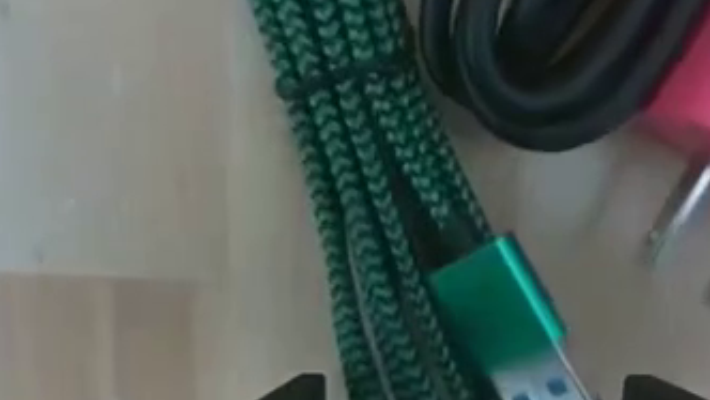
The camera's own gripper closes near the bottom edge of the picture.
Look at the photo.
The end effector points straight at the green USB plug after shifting 0.1 inches right and 0.6 inches up.
